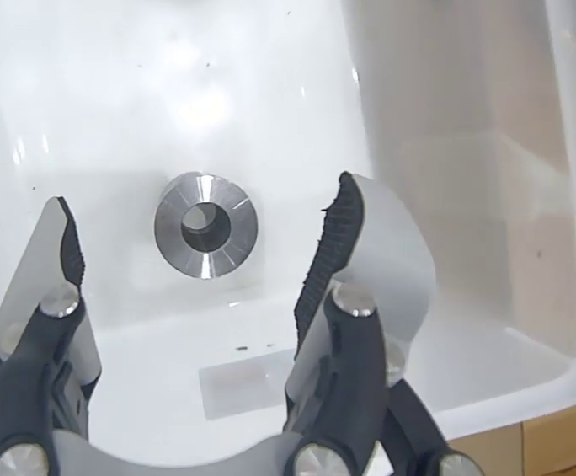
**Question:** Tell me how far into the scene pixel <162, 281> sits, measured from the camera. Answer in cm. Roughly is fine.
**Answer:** around 19 cm

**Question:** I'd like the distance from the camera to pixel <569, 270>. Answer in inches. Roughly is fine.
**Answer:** around 5 in

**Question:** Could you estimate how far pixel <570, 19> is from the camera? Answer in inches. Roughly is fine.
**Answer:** around 4 in

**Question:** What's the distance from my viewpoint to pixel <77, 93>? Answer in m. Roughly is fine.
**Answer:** around 0.16 m

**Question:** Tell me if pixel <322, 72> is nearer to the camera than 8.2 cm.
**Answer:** no

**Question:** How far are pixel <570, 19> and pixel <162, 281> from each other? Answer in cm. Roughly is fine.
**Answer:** around 17 cm

